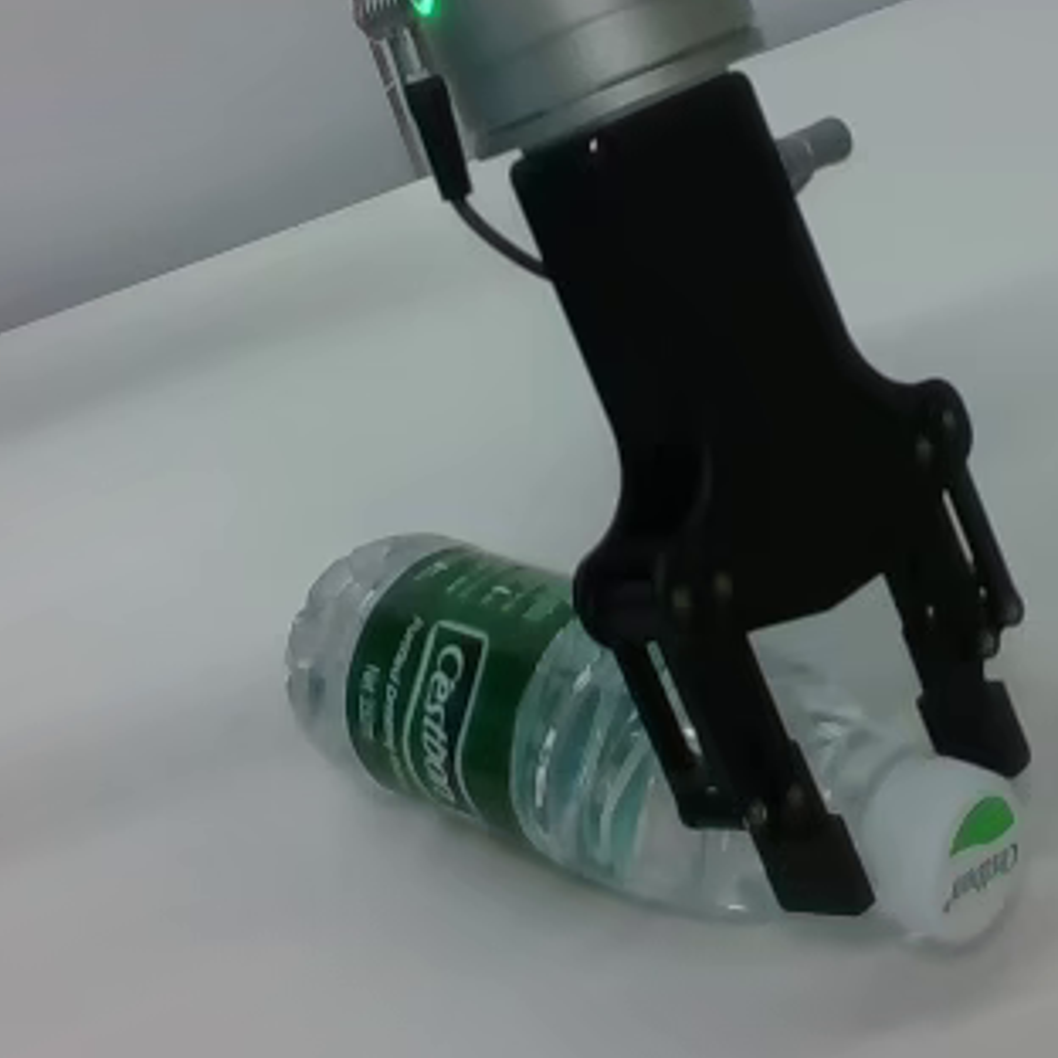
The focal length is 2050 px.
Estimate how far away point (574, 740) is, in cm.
41.7
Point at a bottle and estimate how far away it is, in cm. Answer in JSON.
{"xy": [445, 676], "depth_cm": 43.8}
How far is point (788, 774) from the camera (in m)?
0.355
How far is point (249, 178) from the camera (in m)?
0.861
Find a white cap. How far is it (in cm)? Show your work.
Position in the image: (937, 832)
Edges: (939, 761), (939, 941)
Span in the image = 941 − 761 = 180 px
Actual span ≈ 3.2 cm
Depth = focal length × actual span ÷ span in the image = 2050 × 3.2 ÷ 180 = 36.4 cm
